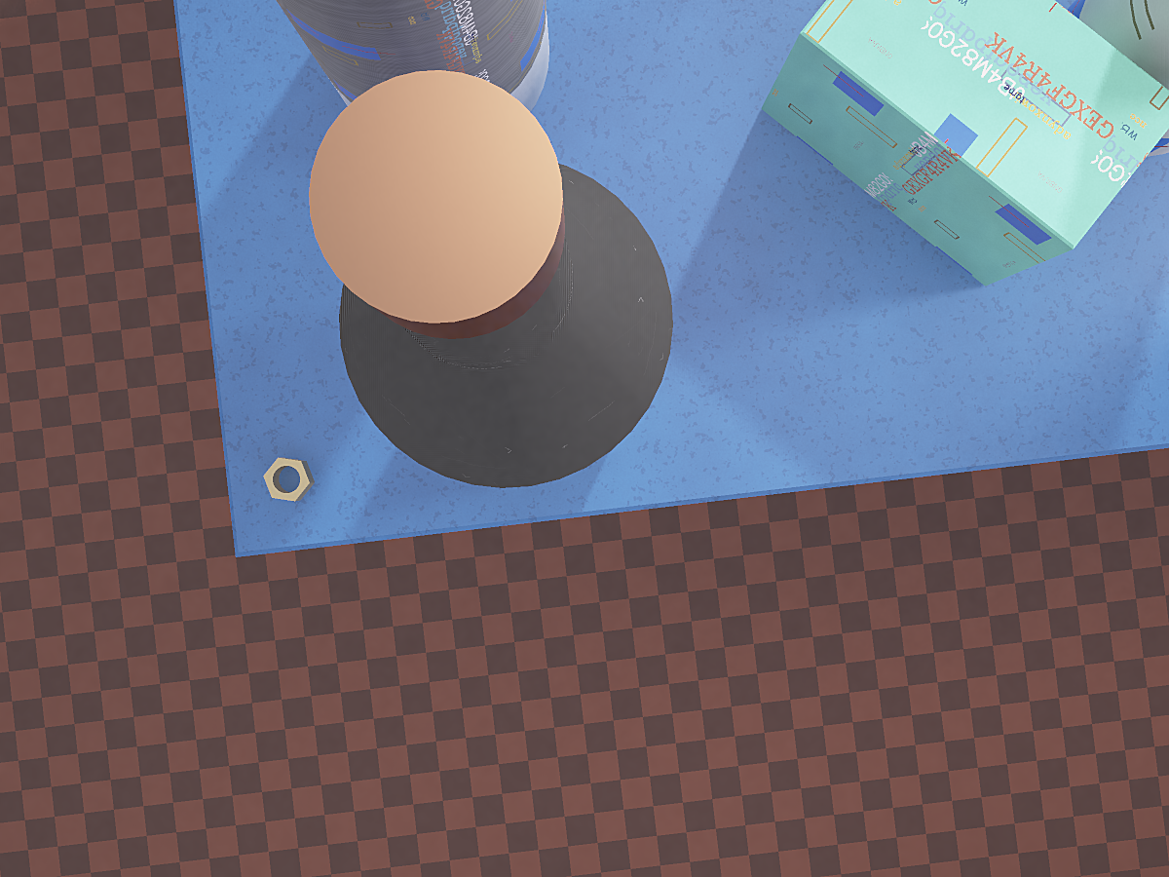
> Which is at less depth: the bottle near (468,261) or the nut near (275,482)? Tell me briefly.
The bottle is closer.
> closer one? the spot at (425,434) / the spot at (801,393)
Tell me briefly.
The spot at (425,434) is nearer.
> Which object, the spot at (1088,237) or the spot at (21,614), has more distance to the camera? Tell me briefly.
The spot at (21,614), I'd say.
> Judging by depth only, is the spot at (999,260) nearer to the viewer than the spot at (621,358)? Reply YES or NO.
NO
